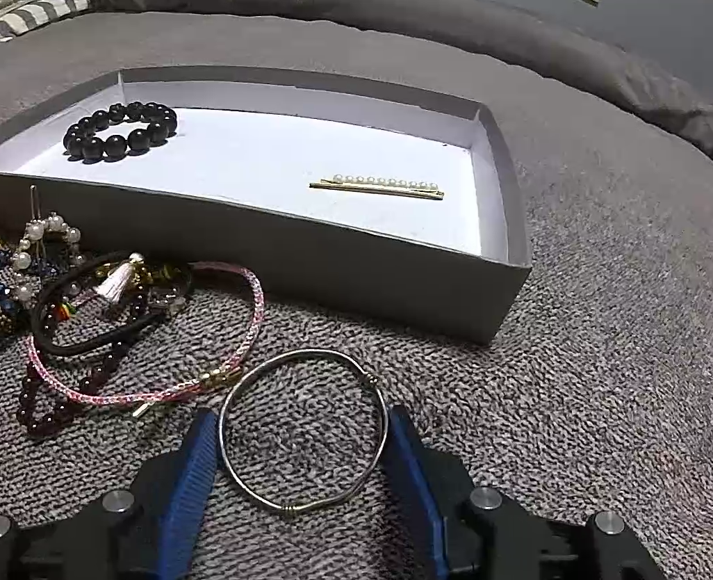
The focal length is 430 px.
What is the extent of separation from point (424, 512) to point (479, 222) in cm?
15.7

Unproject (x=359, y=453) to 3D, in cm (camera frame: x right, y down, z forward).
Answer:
(0.2, 4.5, 11.3)

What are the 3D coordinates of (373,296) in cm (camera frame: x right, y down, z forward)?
(0.6, 0.2, 13.9)

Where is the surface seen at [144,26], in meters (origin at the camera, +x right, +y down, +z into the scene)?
(-0.374, -0.506, 0.618)

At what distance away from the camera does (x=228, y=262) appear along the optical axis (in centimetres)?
14.2

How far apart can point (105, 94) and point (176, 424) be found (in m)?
0.30

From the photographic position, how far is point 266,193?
205 mm

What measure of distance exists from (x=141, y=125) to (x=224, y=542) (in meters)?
0.28

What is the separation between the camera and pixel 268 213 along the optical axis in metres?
0.12

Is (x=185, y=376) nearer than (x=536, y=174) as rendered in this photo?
Yes

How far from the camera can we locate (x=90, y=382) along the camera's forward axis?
11.0 centimetres

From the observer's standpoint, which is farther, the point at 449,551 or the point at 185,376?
the point at 185,376

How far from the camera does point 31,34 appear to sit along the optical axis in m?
0.63

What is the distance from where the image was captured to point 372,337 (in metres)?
0.14

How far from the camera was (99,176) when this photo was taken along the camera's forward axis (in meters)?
0.20

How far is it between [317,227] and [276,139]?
0.514 feet

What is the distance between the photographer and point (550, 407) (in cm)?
13.0

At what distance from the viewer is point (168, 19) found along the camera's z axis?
26.24 inches

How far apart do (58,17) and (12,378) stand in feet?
3.74

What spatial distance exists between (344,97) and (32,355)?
0.25m

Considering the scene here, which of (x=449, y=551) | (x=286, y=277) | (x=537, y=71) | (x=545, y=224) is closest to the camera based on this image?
(x=449, y=551)

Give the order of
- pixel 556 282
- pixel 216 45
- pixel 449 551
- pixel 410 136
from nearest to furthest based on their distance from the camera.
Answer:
pixel 449 551 < pixel 556 282 < pixel 410 136 < pixel 216 45

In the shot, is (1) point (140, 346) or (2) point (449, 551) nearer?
(2) point (449, 551)
